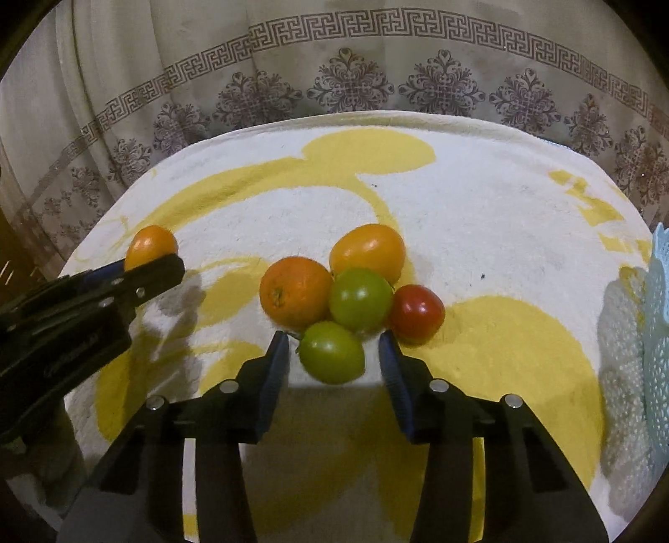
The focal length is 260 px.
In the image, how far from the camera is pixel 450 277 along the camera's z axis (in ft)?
0.468

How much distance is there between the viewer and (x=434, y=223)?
17.2 cm

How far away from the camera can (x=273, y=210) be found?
0.207 m

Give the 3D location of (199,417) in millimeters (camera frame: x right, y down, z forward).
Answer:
(-39, 42, 59)

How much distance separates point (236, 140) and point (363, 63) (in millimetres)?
234

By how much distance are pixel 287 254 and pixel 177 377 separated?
10.9 cm

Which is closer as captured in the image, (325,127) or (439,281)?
(439,281)

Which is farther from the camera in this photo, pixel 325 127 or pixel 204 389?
pixel 325 127

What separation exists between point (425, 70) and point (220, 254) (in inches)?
15.18

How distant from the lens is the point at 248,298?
0.157 metres

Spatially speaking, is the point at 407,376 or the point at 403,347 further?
the point at 403,347

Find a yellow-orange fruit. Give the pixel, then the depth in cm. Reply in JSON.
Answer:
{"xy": [368, 251], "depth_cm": 13.0}

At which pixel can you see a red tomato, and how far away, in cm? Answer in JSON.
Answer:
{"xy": [417, 313], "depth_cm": 11.2}

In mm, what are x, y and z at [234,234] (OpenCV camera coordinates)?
(-78, -31, 196)

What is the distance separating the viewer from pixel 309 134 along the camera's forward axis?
0.313 m

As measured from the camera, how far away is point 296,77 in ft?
1.050

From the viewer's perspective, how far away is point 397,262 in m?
0.132

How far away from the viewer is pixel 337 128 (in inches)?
12.45

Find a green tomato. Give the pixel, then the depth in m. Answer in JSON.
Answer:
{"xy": [333, 353], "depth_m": 0.107}

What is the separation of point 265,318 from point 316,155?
0.639 ft
